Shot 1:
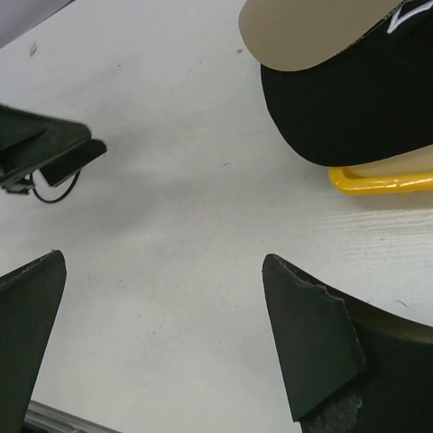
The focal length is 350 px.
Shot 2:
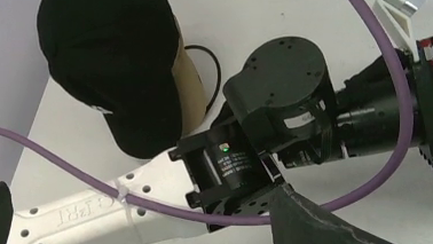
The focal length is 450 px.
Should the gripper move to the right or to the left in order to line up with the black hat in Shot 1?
Right.
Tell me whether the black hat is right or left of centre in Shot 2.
Left.
